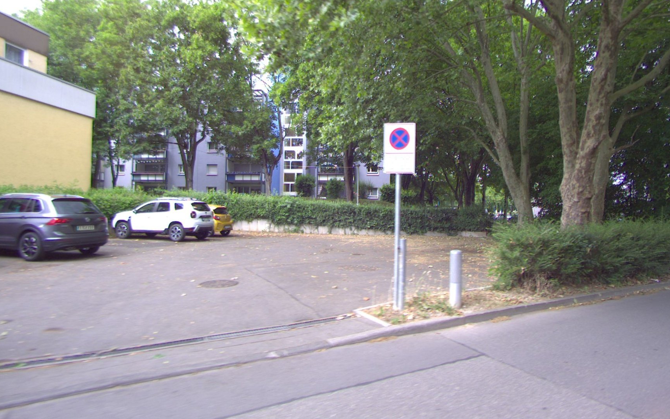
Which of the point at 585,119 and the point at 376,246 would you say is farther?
the point at 376,246

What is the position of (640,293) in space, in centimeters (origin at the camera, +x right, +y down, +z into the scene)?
(548, 144, 695)

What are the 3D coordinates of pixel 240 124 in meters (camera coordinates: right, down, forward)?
(-7.22, -6.24, 29.08)

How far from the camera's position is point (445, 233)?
740 inches

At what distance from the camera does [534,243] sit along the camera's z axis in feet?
20.7

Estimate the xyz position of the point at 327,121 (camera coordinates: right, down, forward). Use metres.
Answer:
(-0.38, -3.92, 17.83)

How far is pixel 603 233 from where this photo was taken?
740 centimetres

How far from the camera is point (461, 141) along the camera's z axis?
778 inches

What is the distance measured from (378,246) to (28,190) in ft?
40.8

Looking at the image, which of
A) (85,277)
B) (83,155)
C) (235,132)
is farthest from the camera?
(235,132)

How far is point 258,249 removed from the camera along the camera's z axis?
1219 centimetres

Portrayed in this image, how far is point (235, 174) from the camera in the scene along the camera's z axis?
46.0 m

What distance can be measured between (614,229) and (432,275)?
157 inches

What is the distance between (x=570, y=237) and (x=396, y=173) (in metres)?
3.65

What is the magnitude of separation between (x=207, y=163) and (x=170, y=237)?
112 ft

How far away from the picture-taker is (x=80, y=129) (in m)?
19.2

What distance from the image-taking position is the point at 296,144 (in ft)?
153

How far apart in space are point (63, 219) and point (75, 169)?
448 inches

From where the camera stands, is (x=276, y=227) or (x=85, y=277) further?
(x=276, y=227)

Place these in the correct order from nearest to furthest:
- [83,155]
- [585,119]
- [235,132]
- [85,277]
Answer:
[85,277] → [585,119] → [83,155] → [235,132]

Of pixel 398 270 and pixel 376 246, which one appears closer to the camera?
pixel 398 270

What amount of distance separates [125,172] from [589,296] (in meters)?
52.2

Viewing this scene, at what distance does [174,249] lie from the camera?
11836mm
